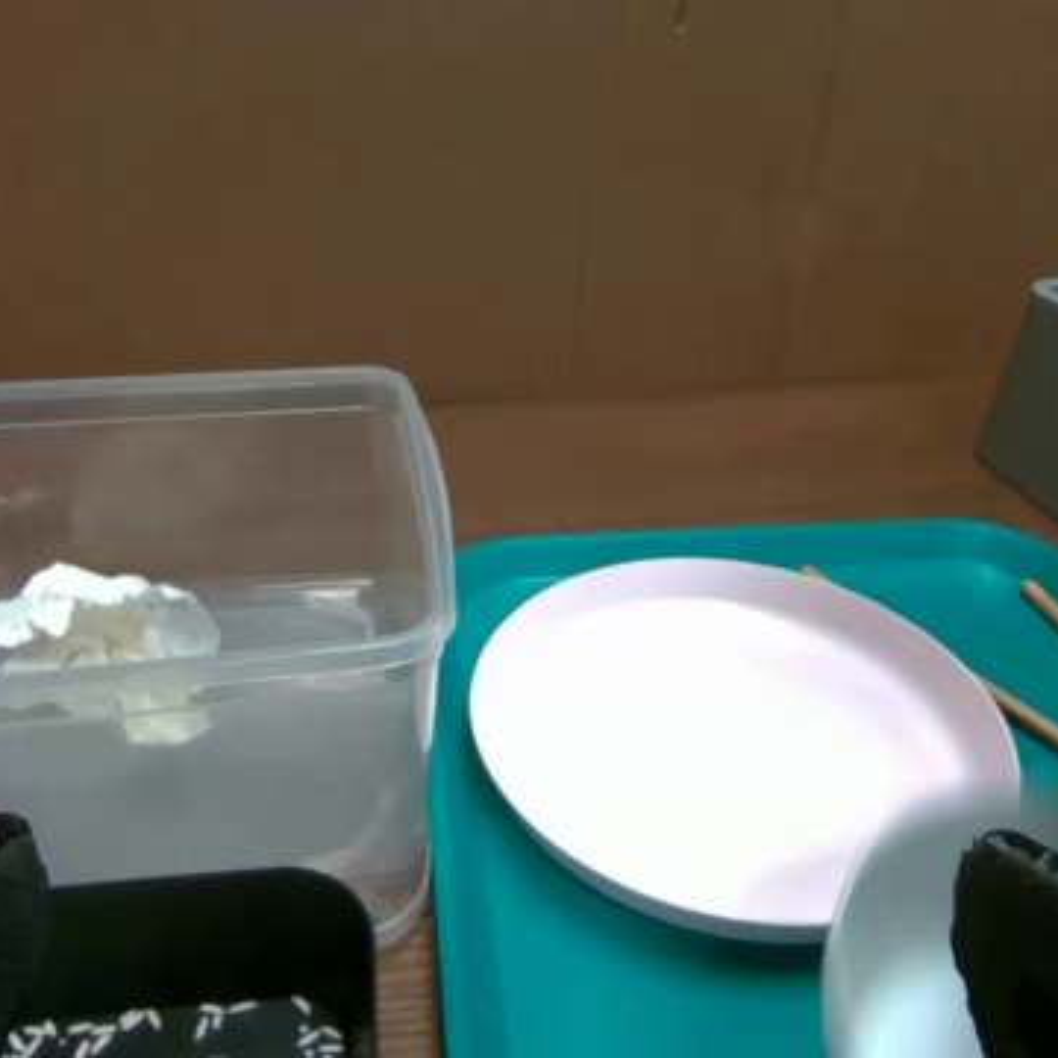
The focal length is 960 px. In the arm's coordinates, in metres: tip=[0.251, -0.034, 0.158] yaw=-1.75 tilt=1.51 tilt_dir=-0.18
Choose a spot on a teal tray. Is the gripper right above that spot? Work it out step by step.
Teal tray: at (577, 980)
Where the gripper would land: below the image
Error right in the image ≈ 0.025 m
Error up in the image ≈ 0.103 m
Image right, in the arm's axes = (cos(yaw), sin(yaw)) = (cos(-1.75), sin(-1.75)) = (-0.178, -0.984)
Image up, in the arm's axes = (-sin(yaw), cos(yaw)) = (0.984, -0.178)
Move = error right × image right + error up × image up = 0.025 × (-0.178, -0.984) + 0.103 × (0.984, -0.178) = (0.097, -0.043) m
Goal = tip + move = (0.251, -0.034) + (0.097, -0.043) = (0.348, -0.077) m
Distance to move = √(0.097² + (-0.043)²) = 0.106 m
Lined up (within 0.02 m)? 0.106 ≥ 0.02, so no
